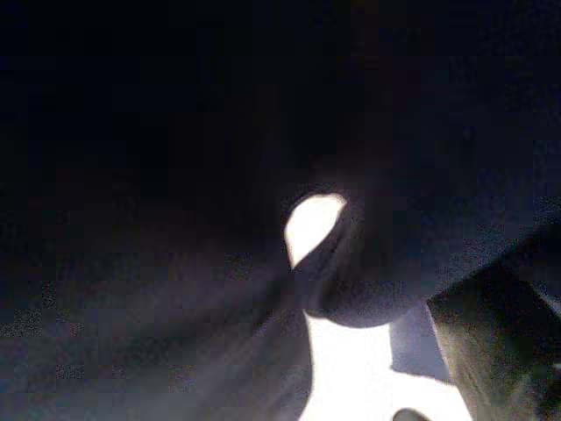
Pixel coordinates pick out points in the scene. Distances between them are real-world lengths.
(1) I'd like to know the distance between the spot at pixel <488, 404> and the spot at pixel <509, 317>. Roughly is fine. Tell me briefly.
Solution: About 15 mm apart.
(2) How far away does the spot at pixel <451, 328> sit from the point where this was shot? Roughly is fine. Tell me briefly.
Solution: Its depth is about 66 mm.
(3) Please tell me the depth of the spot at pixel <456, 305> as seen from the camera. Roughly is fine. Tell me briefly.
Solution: Roughly 65 mm from the viewpoint.
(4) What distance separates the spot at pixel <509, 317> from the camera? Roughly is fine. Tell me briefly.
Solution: 59 mm from the camera.
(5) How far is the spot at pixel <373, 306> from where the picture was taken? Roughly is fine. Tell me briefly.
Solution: Maybe 72 mm.
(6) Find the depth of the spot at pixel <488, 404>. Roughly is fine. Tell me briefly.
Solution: Roughly 58 mm from the viewpoint.
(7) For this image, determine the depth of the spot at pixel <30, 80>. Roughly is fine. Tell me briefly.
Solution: The camera is 50 mm from the spot at pixel <30, 80>.
